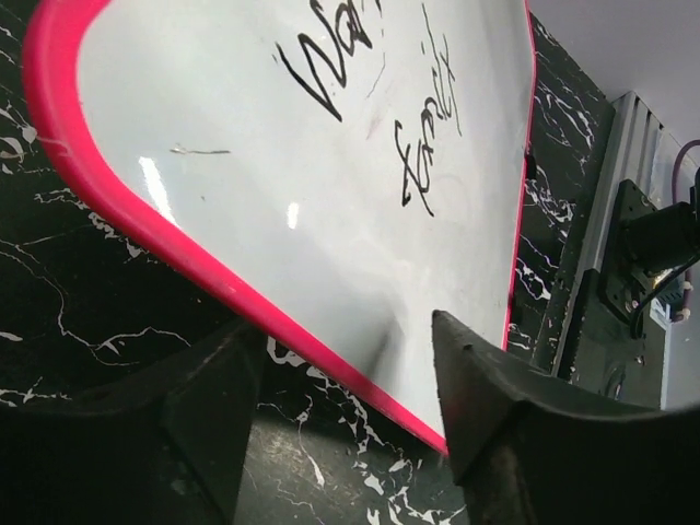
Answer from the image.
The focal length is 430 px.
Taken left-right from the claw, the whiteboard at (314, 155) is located 0.8 cm left.
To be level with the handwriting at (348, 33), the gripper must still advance 5.9 cm.
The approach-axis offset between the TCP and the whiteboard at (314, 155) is 1.7 cm.
